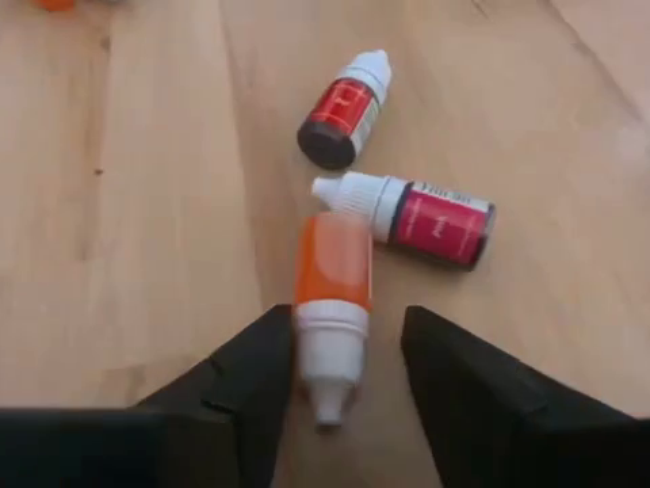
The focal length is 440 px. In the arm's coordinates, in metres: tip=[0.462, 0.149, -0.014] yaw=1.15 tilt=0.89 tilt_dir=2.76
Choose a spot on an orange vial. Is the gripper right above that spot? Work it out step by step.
Orange vial: pixel (331, 277)
Going straight down, the gripper lands at: (358, 321)
Gap right in the image ≈ -0.007 m
Gap up in the image ≈ 0.003 m
Image right, in the arm's axes = (cos(yaw), sin(yaw)) = (cos(1.15), sin(1.15)) = (0.408, 0.913)
Image up, in the arm's axes = (-sin(yaw), cos(yaw)) = (-0.913, 0.408)
Move = gap right × image right + gap up × image up = -0.007 × (0.408, 0.913) + 0.003 × (-0.913, 0.408) = (-0.006, -0.005) m
New position = tip + move = (0.462, 0.149) + (-0.006, -0.005) = (0.456, 0.144) m
Distance to move = √((-0.006)² + (-0.005)²) = 0.008 m
Lined up (within 0.02 m)? 0.008 < 0.02, so yes
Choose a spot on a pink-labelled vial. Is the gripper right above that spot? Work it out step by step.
Pink-labelled vial: pixel (429, 216)
Going straight down, the gripper lands at: (358, 321)
Gap right in the image ≈ 0.018 m
Gap up in the image ≈ 0.021 m
Image right, in the arm's axes = (cos(yaw), sin(yaw)) = (cos(1.15), sin(1.15)) = (0.408, 0.913)
Image up, in the arm's axes = (-sin(yaw), cos(yaw)) = (-0.913, 0.408)
Move = gap right × image right + gap up × image up = 0.018 × (0.408, 0.913) + 0.021 × (-0.913, 0.408) = (-0.012, 0.025) m
New position = tip + move = (0.462, 0.149) + (-0.012, 0.025) = (0.450, 0.174) m
Distance to move = √((-0.012)² + 0.025²) = 0.028 m
Lined up (within 0.02 m)? 0.028 ≥ 0.02, so no
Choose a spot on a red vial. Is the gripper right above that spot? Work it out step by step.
Red vial: pixel (344, 111)
Going straight down, the gripper lands at: (358, 321)
Gap right in the image ≈ -0.002 m
Gap up in the image ≈ 0.056 m
Image right, in the arm's axes = (cos(yaw), sin(yaw)) = (cos(1.15), sin(1.15)) = (0.408, 0.913)
Image up, in the arm's axes = (-sin(yaw), cos(yaw)) = (-0.913, 0.408)
Move = gap right × image right + gap up × image up = -0.002 × (0.408, 0.913) + 0.056 × (-0.913, 0.408) = (-0.052, 0.021) m
New position = tip + move = (0.462, 0.149) + (-0.052, 0.021) = (0.410, 0.170) m
Distance to move = √((-0.052)² + 0.021²) = 0.056 m
Lined up (within 0.02 m)? 0.056 ≥ 0.02, so no
